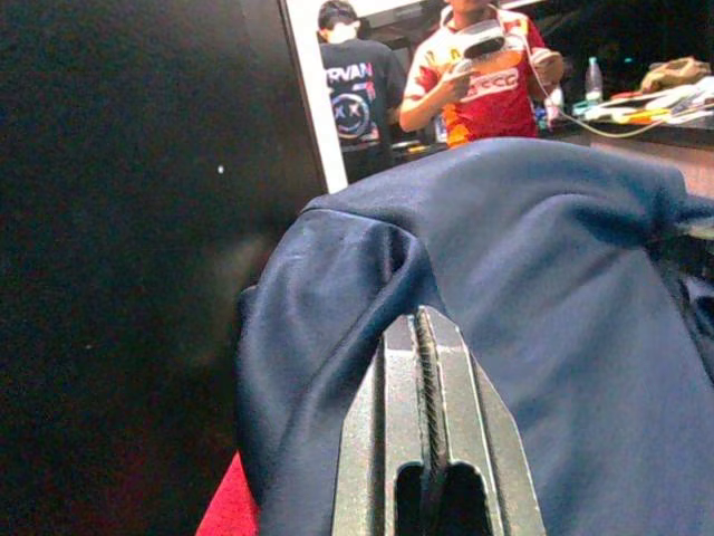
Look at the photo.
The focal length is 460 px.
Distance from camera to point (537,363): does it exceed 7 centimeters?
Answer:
yes
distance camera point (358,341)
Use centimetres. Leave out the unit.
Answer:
10.4
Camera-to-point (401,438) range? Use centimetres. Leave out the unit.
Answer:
7.1
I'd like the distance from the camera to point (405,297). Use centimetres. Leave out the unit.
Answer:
12.0
